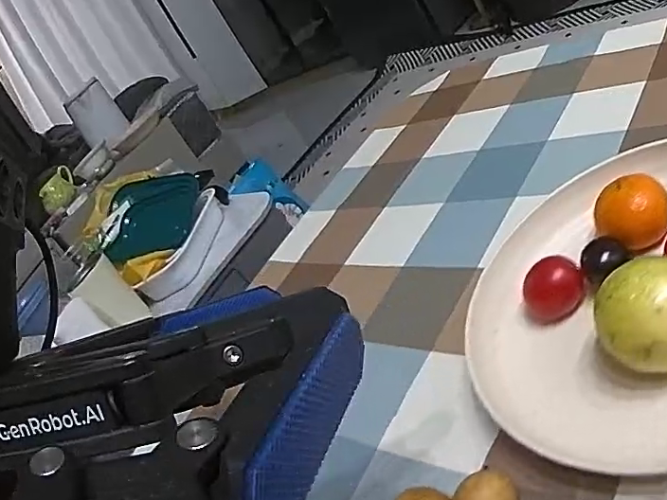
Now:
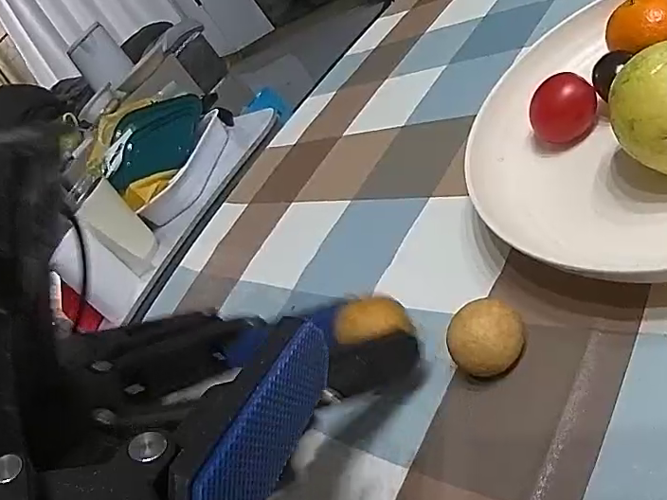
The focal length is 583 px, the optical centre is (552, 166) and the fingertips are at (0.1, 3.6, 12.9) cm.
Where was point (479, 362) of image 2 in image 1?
out of view
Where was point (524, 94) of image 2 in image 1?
[517, 268]
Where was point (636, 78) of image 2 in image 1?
[618, 297]
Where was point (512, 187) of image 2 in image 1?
[504, 361]
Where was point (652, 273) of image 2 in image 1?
[621, 466]
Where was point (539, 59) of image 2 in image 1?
[532, 228]
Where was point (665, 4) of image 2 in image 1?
[650, 189]
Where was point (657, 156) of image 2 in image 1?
[634, 360]
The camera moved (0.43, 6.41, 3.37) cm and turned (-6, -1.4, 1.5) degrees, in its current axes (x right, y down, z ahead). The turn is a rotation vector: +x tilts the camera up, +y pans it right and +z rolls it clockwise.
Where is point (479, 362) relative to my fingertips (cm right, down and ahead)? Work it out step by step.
Match in image 1: out of view, so can't triangulate
Depth ≈ 20.7 cm
Right of the camera ≈ -2.7 cm
Down from the camera ≈ 7.3 cm
Offset = (right, down, depth) - fingertips = (-2.7, 7.3, 20.7) - (0.1, 3.6, 12.9) = (-2.8, 3.7, 7.8) cm
Between the fingers? no
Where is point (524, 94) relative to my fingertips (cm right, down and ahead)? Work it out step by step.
Match in image 1: (517, 268)
Lens distortion: small
With the camera's turn undone = (517, 268) rotated by (6, 1.4, -1.5) degrees = (533, 207)
Parallax in y = 207 - 94 = 113 px
Pixels from centre = 207 - 166 = 41 px
Depth = (focal length · move down - pixels from centre · move ahead) / parallax = (583 · 6.41 - 41 · 3.37) / 113 = (3737.03 - 138.17) / 113 = 3598.86 / 113 = 31.8 cm
Right of the camera = (x - centre x) · depth / focal length = (524 - 552) · 31.8 / 583 = -1.5 cm
Down from the camera = (y - centre y) · depth / focal length = (94 - 166) · 31.8 / 583 = -3.9 cm
Offset = (right, down, depth) - fingertips = (-1.5, -3.9, 31.8) - (0.1, 3.6, 12.9) = (-1.6, -7.5, 18.9) cm
Between the fingers? no
